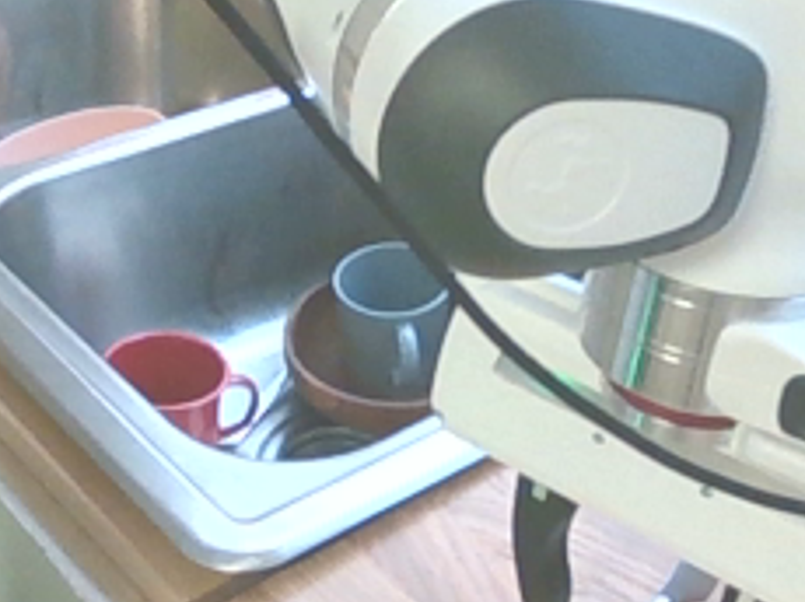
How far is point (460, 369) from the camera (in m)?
0.545
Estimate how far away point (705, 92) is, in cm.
36.6
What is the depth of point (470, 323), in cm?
53.2
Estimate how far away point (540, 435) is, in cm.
53.0
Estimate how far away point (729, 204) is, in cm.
39.3
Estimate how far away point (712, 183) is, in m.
0.383
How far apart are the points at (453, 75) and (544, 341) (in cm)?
17.1
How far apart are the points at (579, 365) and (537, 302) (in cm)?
2.8
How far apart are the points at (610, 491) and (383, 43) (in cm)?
21.3
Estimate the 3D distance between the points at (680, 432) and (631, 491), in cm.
3.4
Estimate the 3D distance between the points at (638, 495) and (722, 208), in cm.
15.0
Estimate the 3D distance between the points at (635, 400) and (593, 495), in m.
0.060
